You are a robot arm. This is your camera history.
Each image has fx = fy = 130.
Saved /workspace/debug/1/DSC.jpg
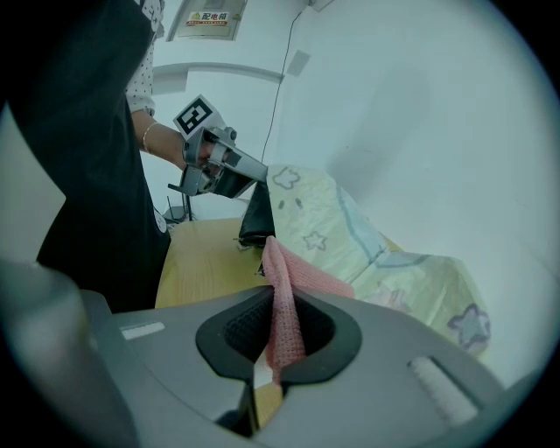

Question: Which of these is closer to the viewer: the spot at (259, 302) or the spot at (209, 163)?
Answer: spot at (259, 302)

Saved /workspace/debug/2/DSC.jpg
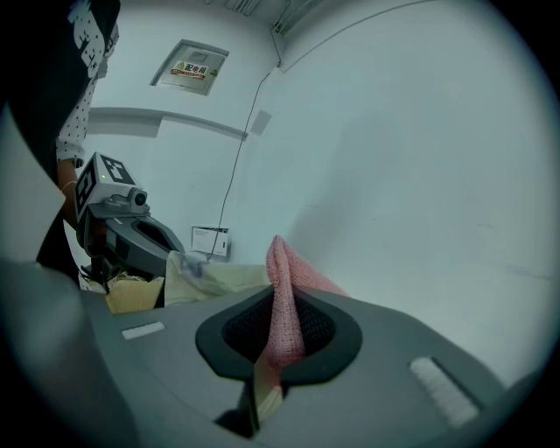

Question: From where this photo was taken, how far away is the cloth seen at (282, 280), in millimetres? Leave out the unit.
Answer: 96

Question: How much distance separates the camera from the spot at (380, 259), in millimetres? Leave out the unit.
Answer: 300

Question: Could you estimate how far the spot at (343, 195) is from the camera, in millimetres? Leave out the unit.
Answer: 409

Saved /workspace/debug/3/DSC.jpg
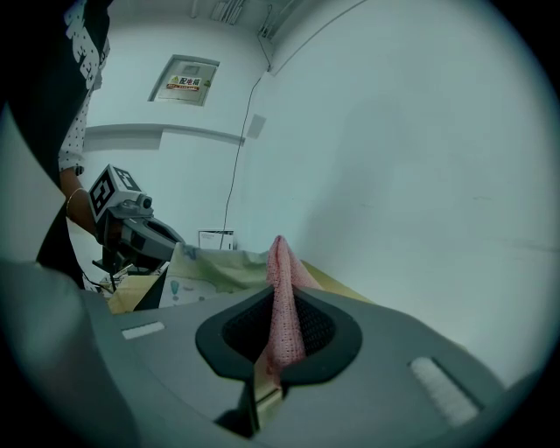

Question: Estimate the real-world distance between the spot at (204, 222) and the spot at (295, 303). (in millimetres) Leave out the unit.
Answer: 1118

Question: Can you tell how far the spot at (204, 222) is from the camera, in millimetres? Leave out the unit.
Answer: 999

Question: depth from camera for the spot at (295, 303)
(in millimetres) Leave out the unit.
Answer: 91

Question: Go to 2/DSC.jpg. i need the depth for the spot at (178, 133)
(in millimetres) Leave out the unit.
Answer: 690

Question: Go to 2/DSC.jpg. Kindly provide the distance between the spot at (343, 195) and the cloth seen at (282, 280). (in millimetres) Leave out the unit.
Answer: 395

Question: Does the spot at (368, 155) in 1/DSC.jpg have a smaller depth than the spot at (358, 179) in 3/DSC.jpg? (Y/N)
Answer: N

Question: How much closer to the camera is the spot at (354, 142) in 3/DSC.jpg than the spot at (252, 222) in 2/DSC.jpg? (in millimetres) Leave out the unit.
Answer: 556

